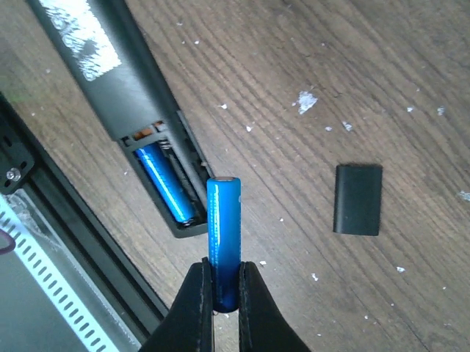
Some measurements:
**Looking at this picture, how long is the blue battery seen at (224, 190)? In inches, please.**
about 1.7 inches

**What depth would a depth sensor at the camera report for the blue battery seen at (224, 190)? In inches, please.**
about 3.3 inches

